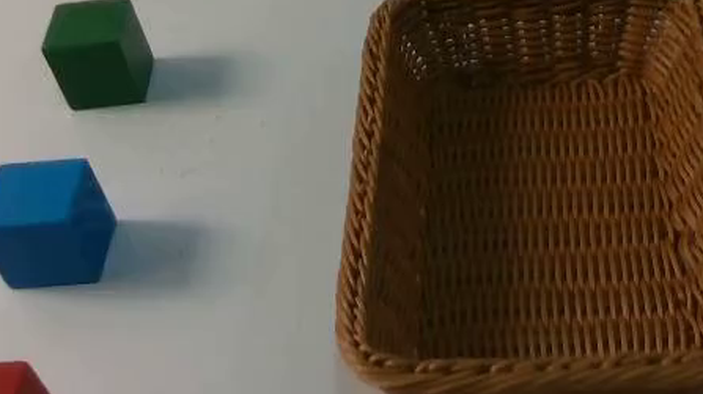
Question: If the left arm grips the green cube at 98,51 across its width and the right arm grips the wicker basket at 565,247 the same way, which arm's gripper is open wider, left arm or right arm?
Answer: Right arm

Question: Sliding a ruler held flat across the picture from its top edge downward, which of the blue cube at 44,220 or the green cube at 98,51 does the ruler reach first?
Answer: The green cube

Question: Should someone behind the camera, looking the same way, grab the green cube at 98,51 with their right or left hand if they want to reach across their body?
Answer: Right

Question: Which of the wicker basket at 565,247 or the green cube at 98,51 could be photographed in full against the smaller backdrop?
Answer: The green cube

Question: Which way should the blue cube at 44,220 be pushed to move it toward the middle of the photo, right or left?
Answer: Right

Question: Assuming x increases rightward, does the green cube at 98,51 have a larger x-coordinate than the image's centre pixel?
Answer: No

